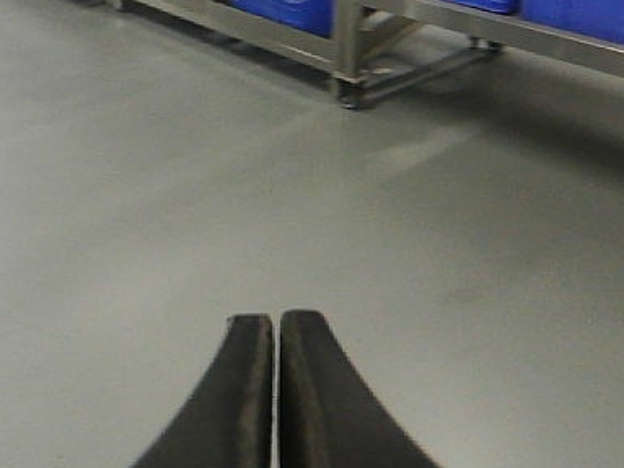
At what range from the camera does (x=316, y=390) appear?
0.306 ft

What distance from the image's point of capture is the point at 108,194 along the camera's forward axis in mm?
2041

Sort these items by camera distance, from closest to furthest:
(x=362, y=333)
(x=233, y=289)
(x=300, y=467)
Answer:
1. (x=300, y=467)
2. (x=362, y=333)
3. (x=233, y=289)

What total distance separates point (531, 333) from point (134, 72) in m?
1.73

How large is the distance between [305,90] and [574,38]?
37.89 inches

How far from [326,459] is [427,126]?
2351mm

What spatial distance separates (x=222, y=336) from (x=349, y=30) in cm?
119.0

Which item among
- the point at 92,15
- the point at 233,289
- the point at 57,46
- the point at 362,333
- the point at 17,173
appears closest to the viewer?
the point at 362,333

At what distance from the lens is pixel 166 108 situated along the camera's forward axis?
98.47 inches

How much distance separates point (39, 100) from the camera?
100.60 inches

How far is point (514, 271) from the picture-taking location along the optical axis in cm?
176.1

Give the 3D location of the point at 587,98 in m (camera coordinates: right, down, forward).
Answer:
(0.857, -0.425, 2.545)

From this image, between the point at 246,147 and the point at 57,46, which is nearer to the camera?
the point at 246,147

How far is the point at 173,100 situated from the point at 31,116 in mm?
442

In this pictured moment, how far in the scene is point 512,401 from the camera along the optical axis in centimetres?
143.3

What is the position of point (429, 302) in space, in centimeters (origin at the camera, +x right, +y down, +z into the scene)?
(23.7, 13.8, 166.5)

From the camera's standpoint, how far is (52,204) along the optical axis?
1.99 m

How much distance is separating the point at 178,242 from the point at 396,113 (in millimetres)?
916

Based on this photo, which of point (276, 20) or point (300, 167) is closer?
point (300, 167)

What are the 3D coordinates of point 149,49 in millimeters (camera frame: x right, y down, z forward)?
(-608, -687, 2941)

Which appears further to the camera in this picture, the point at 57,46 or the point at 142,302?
the point at 57,46

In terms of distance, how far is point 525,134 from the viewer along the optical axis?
2.33 meters

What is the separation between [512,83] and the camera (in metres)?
2.65
